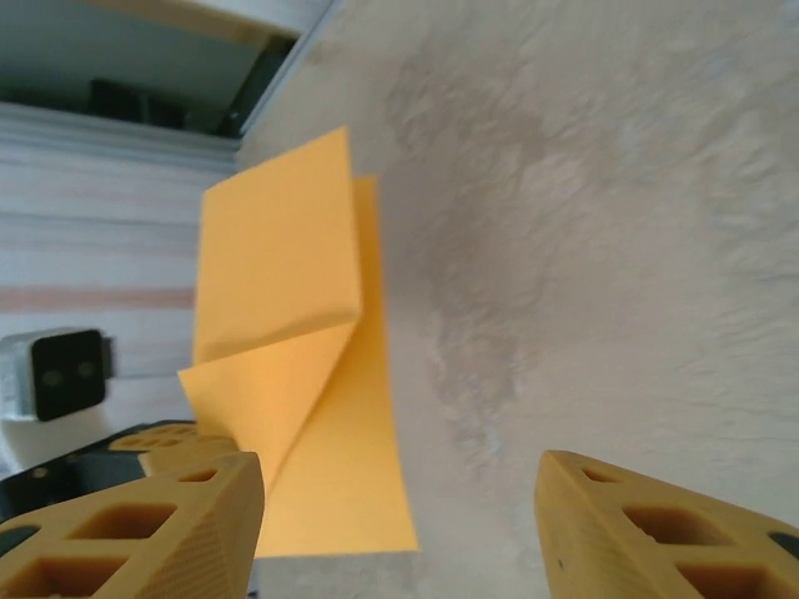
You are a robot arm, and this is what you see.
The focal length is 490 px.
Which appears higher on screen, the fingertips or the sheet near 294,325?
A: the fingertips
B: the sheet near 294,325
B

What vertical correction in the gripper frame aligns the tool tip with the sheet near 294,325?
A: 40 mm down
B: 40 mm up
A

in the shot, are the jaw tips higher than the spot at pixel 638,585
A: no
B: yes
B

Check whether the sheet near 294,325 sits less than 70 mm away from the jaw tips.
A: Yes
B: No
B

